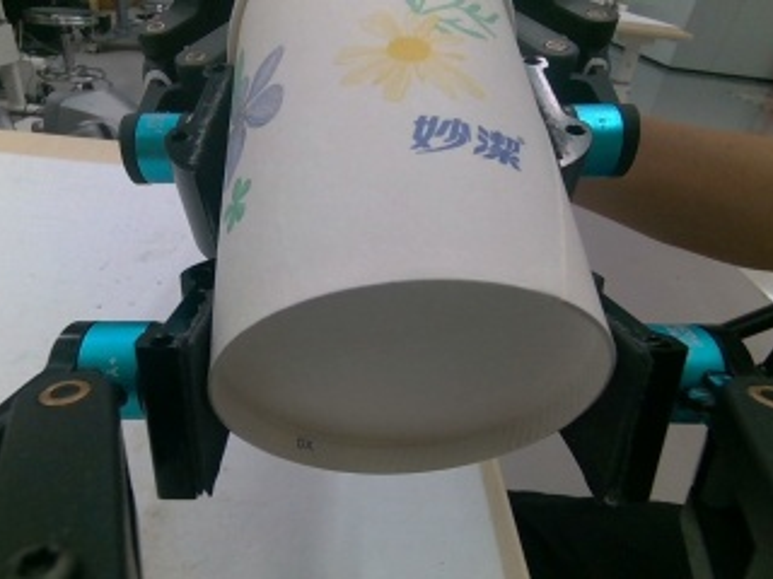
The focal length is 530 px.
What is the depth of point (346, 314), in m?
0.063
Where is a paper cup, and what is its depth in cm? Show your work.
Position in the image: (414, 353)
Edges: (221, 236), (578, 236)
Apparent span = 578 - 221 = 357 px
Real span ≈ 5.0 cm
Depth = focal length × real span / apparent span = 530 × 5.0 / 357 = 7.4 cm
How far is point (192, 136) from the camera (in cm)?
11.2
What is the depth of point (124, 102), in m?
1.915
